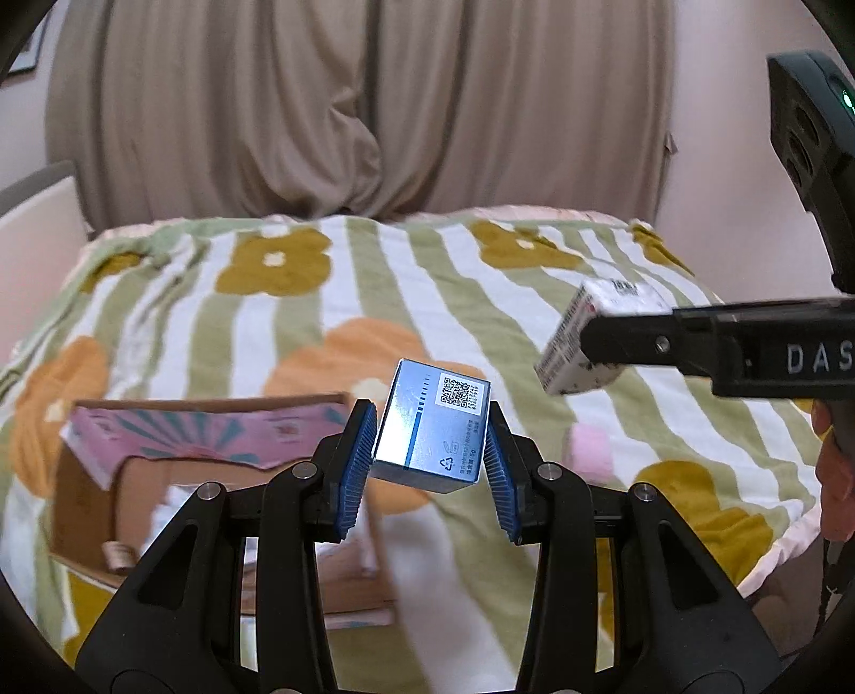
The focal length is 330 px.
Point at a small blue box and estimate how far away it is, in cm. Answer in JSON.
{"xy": [432, 434], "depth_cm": 9.3}
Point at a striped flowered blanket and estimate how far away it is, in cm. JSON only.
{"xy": [215, 307], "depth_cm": 46.1}
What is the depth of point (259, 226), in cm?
71.2
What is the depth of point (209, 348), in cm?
40.6
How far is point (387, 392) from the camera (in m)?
0.372
